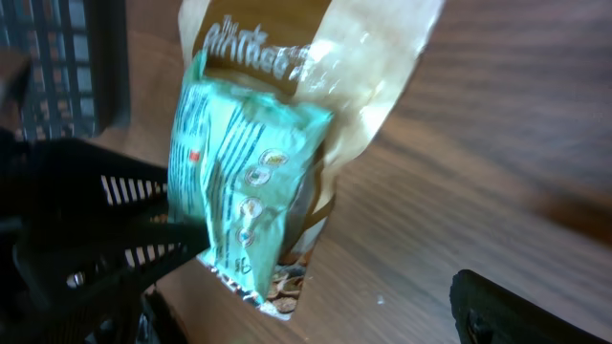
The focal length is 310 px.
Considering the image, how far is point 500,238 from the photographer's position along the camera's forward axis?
11.8cm

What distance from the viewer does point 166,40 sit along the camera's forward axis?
1.009 ft

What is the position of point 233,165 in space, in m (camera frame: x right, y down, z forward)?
(-0.032, -0.002, 0.141)

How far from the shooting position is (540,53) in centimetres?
10.1

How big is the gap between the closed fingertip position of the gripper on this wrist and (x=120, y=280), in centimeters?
5.1

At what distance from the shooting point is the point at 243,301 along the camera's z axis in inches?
10.98

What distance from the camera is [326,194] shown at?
17.4 cm

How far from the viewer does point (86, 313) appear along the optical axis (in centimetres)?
7.1

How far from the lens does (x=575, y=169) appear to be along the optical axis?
0.326ft

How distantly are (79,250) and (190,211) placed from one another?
50 mm

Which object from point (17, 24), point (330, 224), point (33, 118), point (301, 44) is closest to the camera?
point (301, 44)

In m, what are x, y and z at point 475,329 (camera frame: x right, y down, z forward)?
(0.047, 0.043, 0.083)

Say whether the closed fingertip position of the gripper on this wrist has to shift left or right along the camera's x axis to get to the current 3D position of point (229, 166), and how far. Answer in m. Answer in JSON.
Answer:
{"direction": "left", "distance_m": 0.034}

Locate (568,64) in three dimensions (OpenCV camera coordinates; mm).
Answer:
(83, -33, 97)

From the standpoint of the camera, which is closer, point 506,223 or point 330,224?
point 506,223

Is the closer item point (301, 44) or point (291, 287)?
point (301, 44)

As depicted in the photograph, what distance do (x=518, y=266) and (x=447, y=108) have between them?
0.216 ft

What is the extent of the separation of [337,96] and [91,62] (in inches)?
14.66

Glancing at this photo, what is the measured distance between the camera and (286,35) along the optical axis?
5.34 inches

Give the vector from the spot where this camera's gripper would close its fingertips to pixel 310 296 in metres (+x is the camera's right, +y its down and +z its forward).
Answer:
(0.005, 0.050, 0.113)

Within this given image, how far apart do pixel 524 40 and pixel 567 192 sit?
5.3 centimetres

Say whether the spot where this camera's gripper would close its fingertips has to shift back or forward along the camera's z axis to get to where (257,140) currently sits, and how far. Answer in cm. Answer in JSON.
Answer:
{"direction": "forward", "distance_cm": 3.8}

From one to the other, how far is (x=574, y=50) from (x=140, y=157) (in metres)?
0.463

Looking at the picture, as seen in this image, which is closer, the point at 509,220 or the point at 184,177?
the point at 509,220

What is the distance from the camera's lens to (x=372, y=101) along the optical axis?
5.47 inches

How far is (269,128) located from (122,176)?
105 millimetres

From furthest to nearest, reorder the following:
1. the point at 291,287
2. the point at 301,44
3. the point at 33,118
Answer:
the point at 33,118 → the point at 291,287 → the point at 301,44
